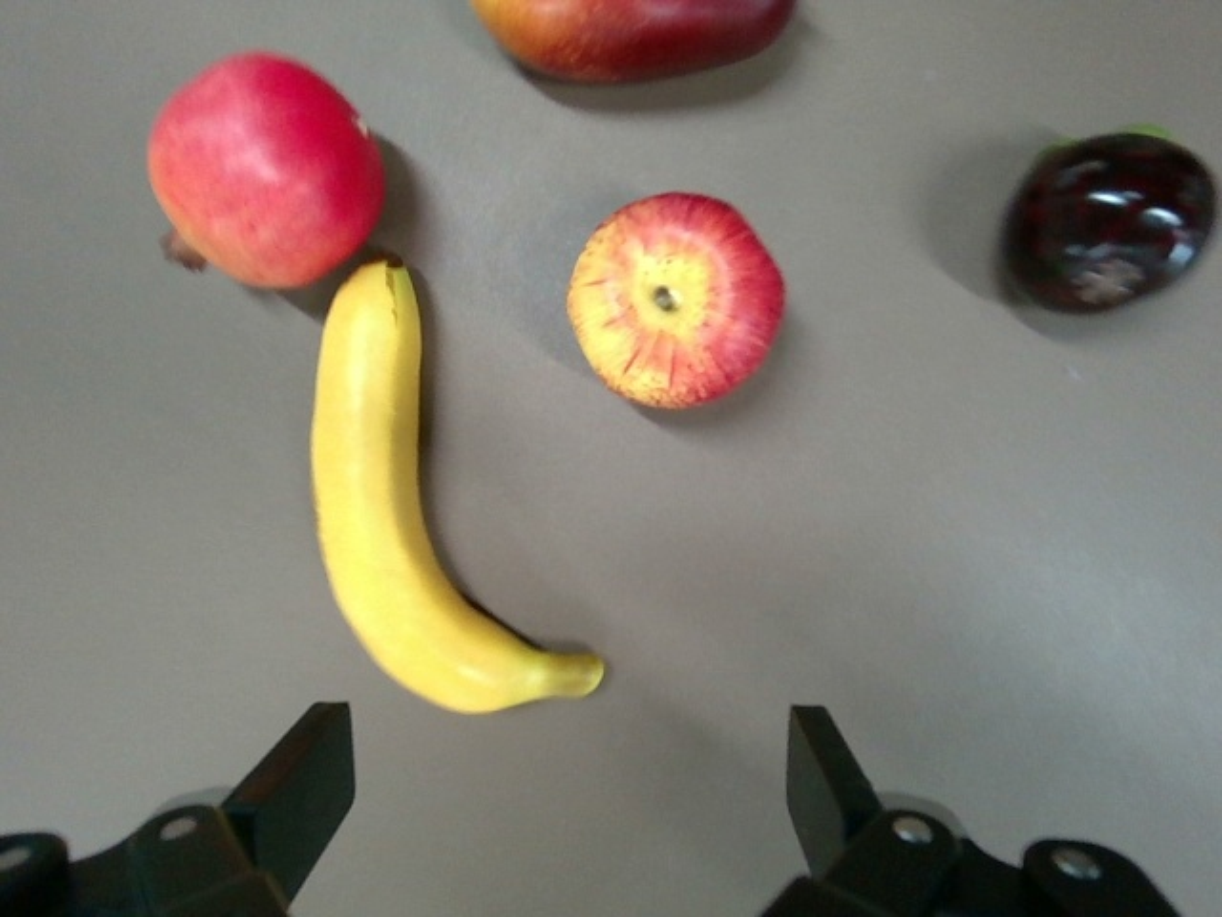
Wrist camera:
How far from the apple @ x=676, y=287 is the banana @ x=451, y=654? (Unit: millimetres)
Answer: 163 millimeters
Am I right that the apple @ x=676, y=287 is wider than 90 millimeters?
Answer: nope
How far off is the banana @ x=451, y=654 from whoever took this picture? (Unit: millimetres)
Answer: 288 millimeters
